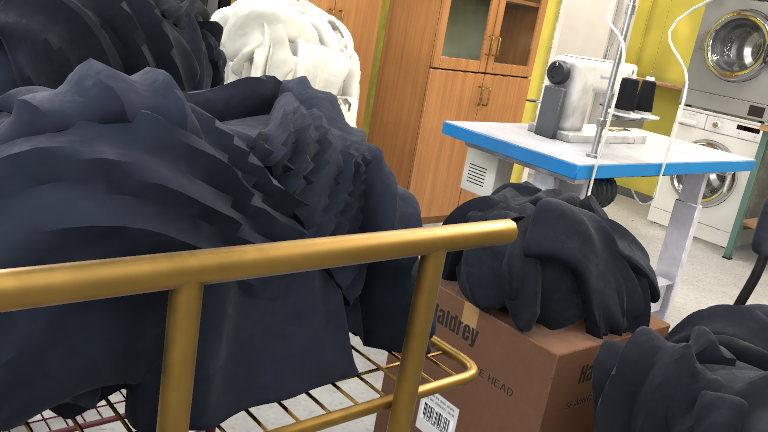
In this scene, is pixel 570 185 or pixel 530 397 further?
pixel 570 185

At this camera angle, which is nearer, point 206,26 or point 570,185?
point 206,26

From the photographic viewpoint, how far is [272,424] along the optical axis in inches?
80.67

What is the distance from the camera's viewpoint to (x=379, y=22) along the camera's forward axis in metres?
4.06

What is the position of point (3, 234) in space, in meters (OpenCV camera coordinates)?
(-0.258, 0.013, 0.491)

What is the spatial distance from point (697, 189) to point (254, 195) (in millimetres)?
2651

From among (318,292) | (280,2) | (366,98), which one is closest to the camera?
(318,292)

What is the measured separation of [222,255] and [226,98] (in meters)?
0.35

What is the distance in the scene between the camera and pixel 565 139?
240.7 cm

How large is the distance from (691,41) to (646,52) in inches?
14.42

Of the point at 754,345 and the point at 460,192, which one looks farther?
the point at 460,192

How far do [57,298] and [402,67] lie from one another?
3624 millimetres

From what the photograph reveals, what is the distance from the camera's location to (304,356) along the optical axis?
27.51 inches

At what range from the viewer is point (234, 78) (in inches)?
107.38

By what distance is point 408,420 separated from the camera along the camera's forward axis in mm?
724

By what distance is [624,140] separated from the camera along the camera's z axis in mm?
2618

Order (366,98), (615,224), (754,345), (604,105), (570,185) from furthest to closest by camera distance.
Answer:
(366,98) > (570,185) > (604,105) > (615,224) > (754,345)

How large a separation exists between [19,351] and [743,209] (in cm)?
470.4

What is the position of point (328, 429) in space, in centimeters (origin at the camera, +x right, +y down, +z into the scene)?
(-15.9, 61.0, 207.1)

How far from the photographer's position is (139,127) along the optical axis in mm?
541

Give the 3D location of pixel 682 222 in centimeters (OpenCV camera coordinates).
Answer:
(121.1, 2.6, 294.0)

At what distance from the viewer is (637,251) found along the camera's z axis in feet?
5.64

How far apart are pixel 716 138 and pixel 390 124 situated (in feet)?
7.52
